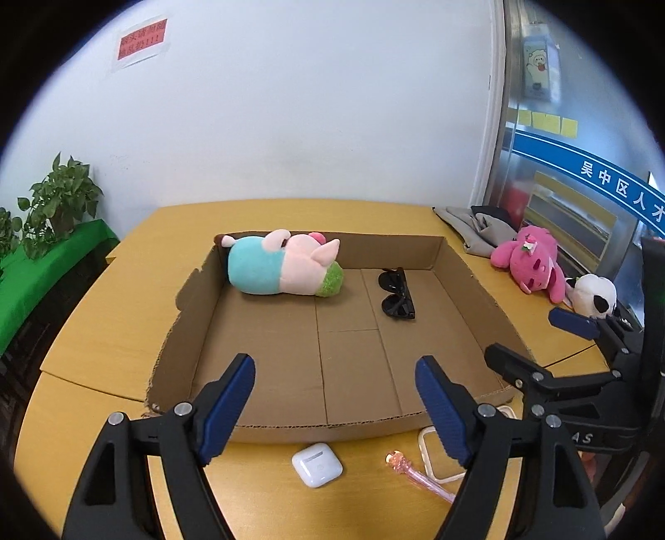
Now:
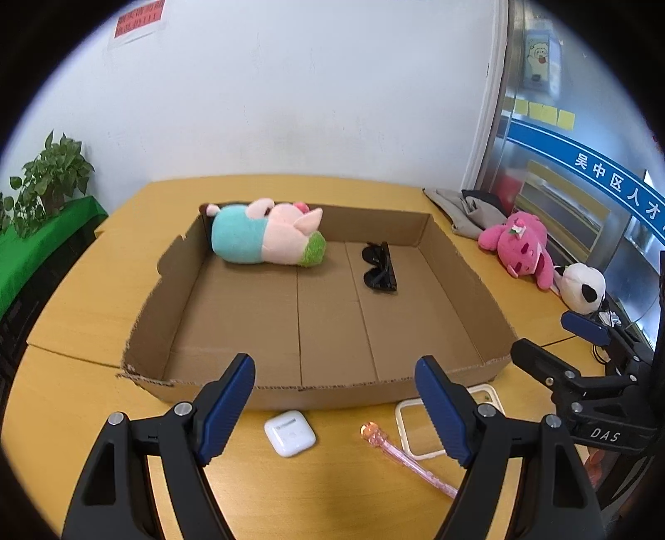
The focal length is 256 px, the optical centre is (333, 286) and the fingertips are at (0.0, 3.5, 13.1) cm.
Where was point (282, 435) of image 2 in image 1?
[310, 467]
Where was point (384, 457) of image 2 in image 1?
[409, 482]
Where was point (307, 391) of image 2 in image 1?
[335, 426]
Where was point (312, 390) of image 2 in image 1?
[342, 427]
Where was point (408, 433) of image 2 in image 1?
[431, 459]
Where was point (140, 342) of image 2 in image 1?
[162, 380]
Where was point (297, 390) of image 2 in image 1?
[327, 427]
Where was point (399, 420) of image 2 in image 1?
[422, 446]
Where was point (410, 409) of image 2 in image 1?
[432, 435]
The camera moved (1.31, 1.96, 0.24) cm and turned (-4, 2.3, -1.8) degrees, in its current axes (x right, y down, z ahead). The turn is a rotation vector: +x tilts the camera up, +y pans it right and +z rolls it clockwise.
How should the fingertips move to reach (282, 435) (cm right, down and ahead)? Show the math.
Same point in image 1: (310, 467)
Lens distortion: too large to triangulate
Estimated depth ≈ 21.7 cm
Right of the camera ≈ -5.0 cm
Down from the camera ≈ 14.6 cm
From the fingertips = (right, down, depth) - fingertips = (-5.0, 14.6, 21.7) - (0.0, 3.5, 13.1) = (-5.0, 11.1, 8.6) cm
If I closed now, would that point be between the fingertips? no
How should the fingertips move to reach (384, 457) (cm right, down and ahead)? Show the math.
Same point in image 1: (409, 482)
Lens distortion: too large to triangulate
Estimated depth ≈ 22.4 cm
Right of the camera ≈ 5.4 cm
Down from the camera ≈ 18.2 cm
From the fingertips = (right, down, depth) - fingertips = (5.4, 18.2, 22.4) - (0.0, 3.5, 13.1) = (5.4, 14.7, 9.3) cm
If I closed now, would that point be between the fingertips? no
